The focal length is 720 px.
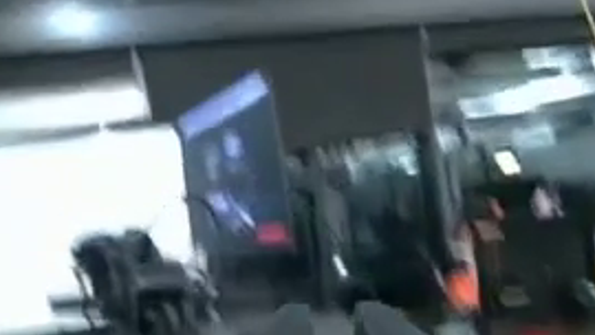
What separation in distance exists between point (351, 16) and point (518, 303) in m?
1.853

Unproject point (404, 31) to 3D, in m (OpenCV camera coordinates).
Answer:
(0.555, -0.705, 3.801)

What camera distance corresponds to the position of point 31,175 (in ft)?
9.896

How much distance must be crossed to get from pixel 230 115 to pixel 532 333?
150.5 cm

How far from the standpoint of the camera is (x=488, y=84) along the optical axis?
3906mm

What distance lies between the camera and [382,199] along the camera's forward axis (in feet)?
12.190

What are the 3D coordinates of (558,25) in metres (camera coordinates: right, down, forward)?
(1.436, -0.780, 4.027)

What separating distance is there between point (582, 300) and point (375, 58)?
1775mm

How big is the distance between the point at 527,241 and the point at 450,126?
147.0 centimetres

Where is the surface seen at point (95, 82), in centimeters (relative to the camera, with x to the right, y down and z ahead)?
(-96.1, -40.1, 337.6)

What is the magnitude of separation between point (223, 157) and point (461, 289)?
1.347 meters

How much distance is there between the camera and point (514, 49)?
12.987ft

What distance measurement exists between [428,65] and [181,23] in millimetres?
1309

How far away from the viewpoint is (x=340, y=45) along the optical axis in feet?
12.187

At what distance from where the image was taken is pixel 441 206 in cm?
375.8

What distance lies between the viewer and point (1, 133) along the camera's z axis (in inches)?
127.80

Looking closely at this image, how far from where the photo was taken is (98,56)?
133.51 inches

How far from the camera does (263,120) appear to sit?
1261 millimetres
